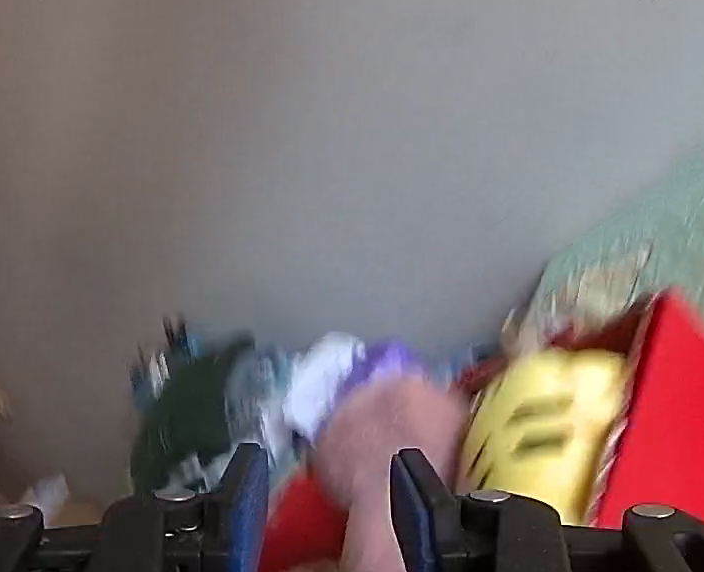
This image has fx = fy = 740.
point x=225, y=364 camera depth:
35.4 inches.
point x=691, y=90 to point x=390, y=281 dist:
16.9 inches.
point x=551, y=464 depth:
8.7 inches.
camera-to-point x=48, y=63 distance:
36.1 inches.
